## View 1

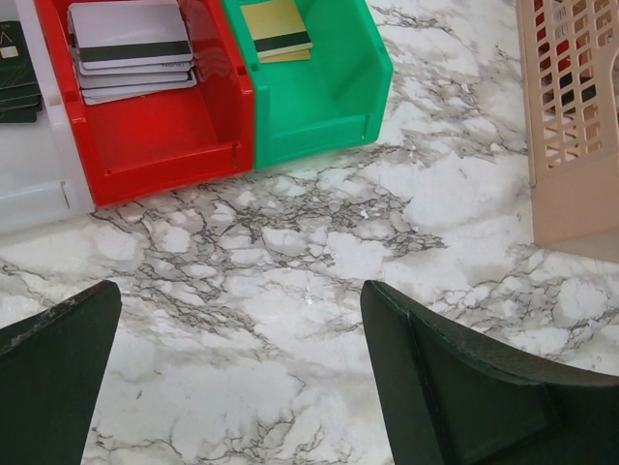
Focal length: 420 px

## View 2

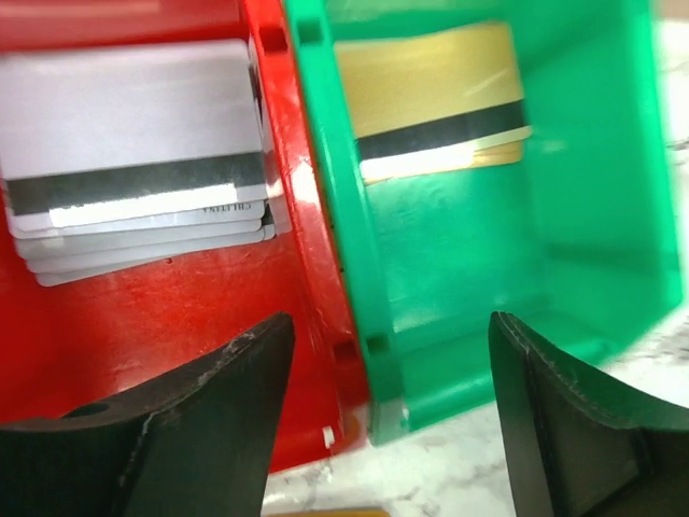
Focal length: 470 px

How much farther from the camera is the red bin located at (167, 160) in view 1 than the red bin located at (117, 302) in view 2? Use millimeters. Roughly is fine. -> 108 mm
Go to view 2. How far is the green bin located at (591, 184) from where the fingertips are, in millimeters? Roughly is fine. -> 106 mm
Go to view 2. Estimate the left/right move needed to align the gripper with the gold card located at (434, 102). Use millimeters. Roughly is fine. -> right 17 mm
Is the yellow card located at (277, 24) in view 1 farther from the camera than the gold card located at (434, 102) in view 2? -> yes
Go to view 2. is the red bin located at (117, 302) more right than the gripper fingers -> no
